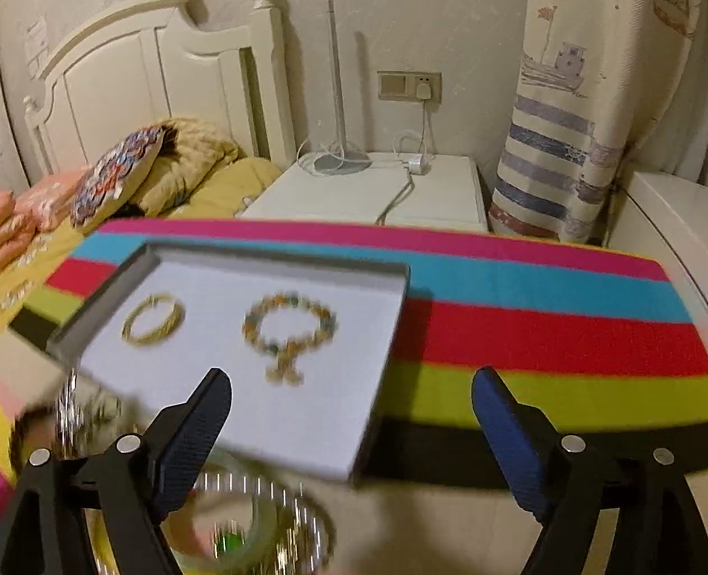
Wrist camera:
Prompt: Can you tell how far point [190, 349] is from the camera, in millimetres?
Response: About 254 millimetres.

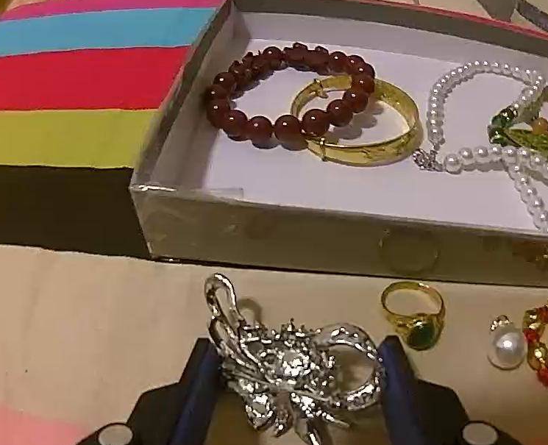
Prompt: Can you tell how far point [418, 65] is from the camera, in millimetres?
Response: About 247 millimetres.

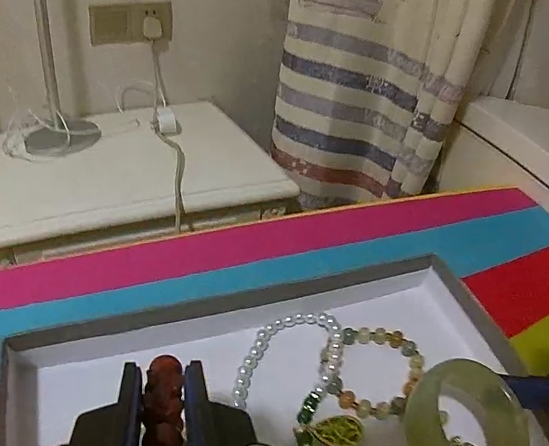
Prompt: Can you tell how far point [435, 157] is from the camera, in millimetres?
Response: About 587 millimetres.

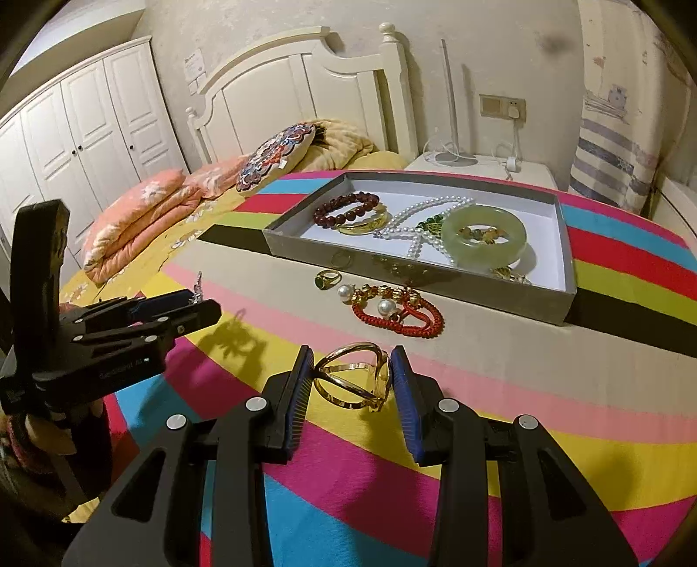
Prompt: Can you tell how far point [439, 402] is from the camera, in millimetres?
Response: About 79 millimetres.

